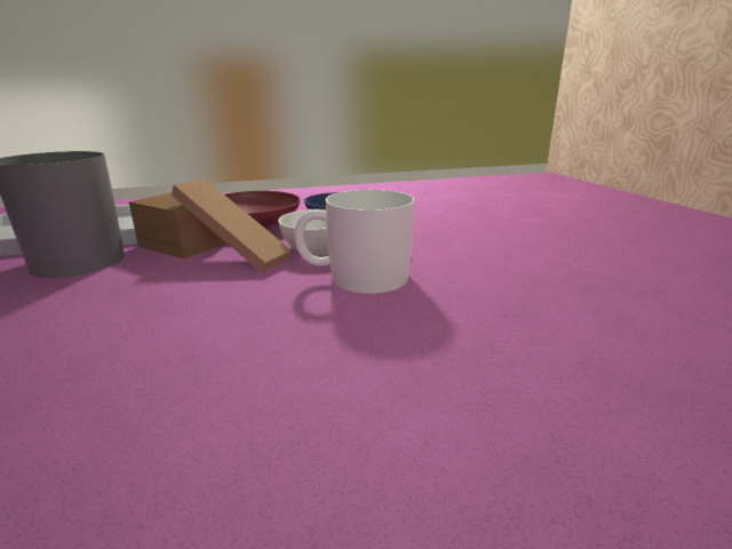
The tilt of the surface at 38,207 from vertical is 1°.
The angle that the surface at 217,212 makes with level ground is 28°.
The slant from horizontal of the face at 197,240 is 90°.
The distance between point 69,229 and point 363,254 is 13.0 in.
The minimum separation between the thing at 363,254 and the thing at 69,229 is 9.3 in.
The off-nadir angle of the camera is 67°.
